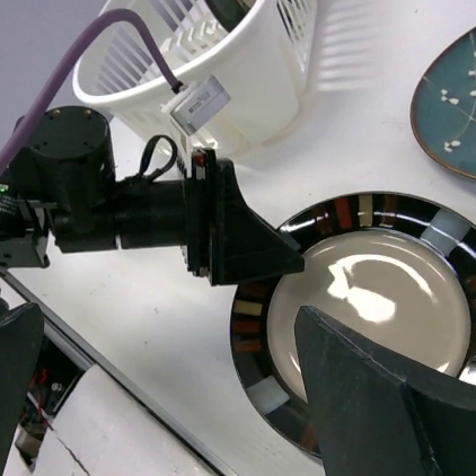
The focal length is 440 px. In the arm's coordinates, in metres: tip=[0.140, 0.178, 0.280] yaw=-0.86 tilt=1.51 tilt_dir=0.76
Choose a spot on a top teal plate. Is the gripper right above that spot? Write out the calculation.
Top teal plate: pixel (473, 103)
Where the gripper would land: (386, 456)
Gap right in the image ≈ 0.154 m
Gap up in the image ≈ 0.284 m
Image right, in the arm's axes = (cos(yaw), sin(yaw)) = (cos(-0.86), sin(-0.86)) = (0.652, -0.758)
Image up, in the arm's axes = (-sin(yaw), cos(yaw)) = (0.758, 0.652)
Move = gap right × image right + gap up × image up = 0.154 × (0.652, -0.758) + 0.284 × (0.758, 0.652) = (0.316, 0.068) m
New position = tip + move = (0.140, 0.178) + (0.316, 0.068) = (0.456, 0.246) m
Distance to move = √(0.316² + 0.068²) = 0.323 m
Lined up (within 0.02 m)? 0.323 ≥ 0.02, so no
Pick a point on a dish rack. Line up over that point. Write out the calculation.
Dish rack: pixel (259, 59)
Where the gripper would land: (386, 456)
Gap right in the image ≈ -0.002 m
Gap up in the image ≈ 0.363 m
Image right, in the arm's axes = (cos(yaw), sin(yaw)) = (cos(-0.86), sin(-0.86)) = (0.652, -0.758)
Image up, in the arm's axes = (-sin(yaw), cos(yaw)) = (0.758, 0.652)
Move = gap right × image right + gap up × image up = -0.002 × (0.652, -0.758) + 0.363 × (0.758, 0.652) = (0.274, 0.238) m
New position = tip + move = (0.140, 0.178) + (0.274, 0.238) = (0.414, 0.416) m
Distance to move = √(0.274² + 0.238²) = 0.363 m
Already lined up (within 0.02 m)? 0.363 ≥ 0.02, so no
